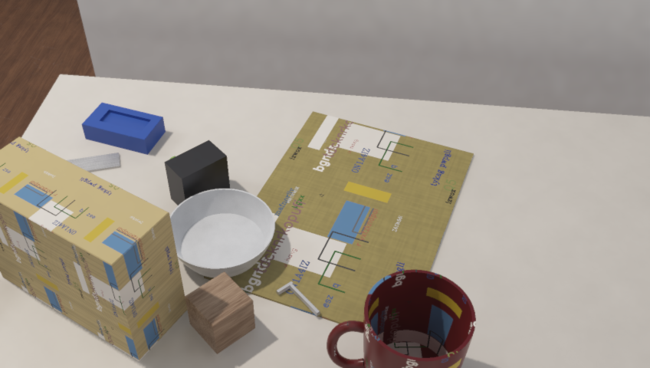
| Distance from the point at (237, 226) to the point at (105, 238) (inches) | 8.9in |
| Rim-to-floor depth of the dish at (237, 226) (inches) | 1.1in |
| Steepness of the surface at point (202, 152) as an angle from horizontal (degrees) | 0 degrees |
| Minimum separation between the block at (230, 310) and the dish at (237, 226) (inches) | 0.5in |
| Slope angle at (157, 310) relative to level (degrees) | 90 degrees |
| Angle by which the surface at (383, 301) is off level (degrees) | 87 degrees |
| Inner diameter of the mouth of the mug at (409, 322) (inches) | 3.6in |
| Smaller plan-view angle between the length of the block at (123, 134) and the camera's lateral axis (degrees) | 19 degrees |
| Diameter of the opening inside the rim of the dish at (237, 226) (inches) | 4.6in |
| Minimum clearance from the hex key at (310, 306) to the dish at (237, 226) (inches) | 1.5in |
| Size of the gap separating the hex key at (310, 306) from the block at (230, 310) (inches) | 1.7in |
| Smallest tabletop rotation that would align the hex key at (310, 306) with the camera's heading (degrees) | 41 degrees |
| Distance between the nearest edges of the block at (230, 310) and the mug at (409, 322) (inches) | 3.7in |
